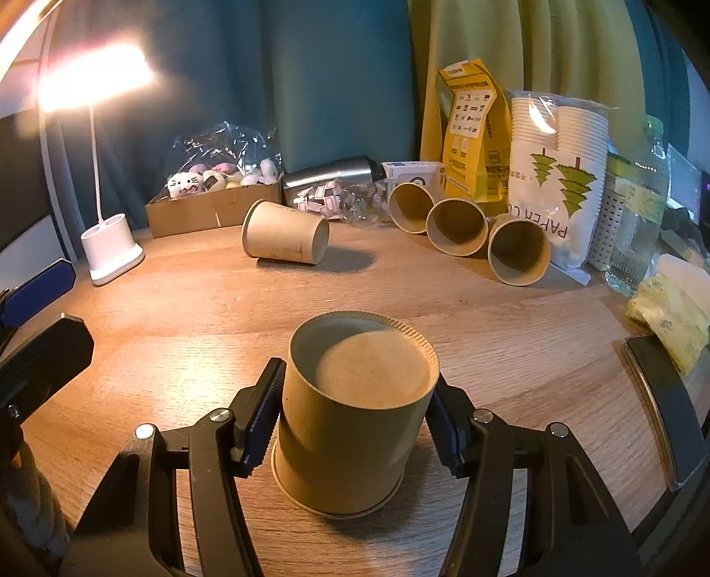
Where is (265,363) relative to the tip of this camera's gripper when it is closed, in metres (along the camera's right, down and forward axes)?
(-0.064, 0.017, 0.061)

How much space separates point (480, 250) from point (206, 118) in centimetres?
51.3

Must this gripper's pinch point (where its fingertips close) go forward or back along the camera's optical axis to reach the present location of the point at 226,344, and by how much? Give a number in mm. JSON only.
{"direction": "forward", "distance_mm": 76}

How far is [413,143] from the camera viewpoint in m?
0.453

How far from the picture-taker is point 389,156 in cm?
46.3

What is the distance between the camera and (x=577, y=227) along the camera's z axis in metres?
0.238

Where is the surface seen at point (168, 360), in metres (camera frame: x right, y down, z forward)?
(-0.152, 0.058, 0.187)

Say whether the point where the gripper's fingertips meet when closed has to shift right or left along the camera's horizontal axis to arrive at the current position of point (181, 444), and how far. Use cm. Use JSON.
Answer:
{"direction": "left", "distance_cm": 5.3}

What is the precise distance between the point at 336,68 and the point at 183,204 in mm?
342

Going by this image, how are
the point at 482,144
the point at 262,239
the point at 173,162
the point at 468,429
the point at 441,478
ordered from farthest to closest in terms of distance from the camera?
the point at 173,162 > the point at 482,144 > the point at 262,239 > the point at 441,478 > the point at 468,429

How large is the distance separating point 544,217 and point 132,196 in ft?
2.349

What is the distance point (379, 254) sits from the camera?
0.320 metres

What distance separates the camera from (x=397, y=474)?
95mm

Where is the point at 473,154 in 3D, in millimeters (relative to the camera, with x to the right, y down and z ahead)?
(178, -198, 333)

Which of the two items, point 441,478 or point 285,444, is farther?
point 441,478

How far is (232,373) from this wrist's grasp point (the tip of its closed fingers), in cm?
10.5

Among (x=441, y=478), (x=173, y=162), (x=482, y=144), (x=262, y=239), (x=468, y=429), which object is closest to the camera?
(x=468, y=429)

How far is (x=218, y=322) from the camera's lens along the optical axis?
22.8cm

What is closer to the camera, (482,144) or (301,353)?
(301,353)

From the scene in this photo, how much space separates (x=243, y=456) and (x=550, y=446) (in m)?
0.090

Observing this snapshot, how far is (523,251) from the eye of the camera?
27.2cm

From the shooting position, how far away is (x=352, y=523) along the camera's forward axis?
0.100 meters

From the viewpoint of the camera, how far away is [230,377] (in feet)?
0.584

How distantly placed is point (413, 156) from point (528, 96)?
265 mm

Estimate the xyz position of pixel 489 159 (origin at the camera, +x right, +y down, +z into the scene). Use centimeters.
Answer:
(20.3, -19.3, 32.9)

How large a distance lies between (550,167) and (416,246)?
8.15 inches

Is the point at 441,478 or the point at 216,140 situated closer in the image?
the point at 441,478
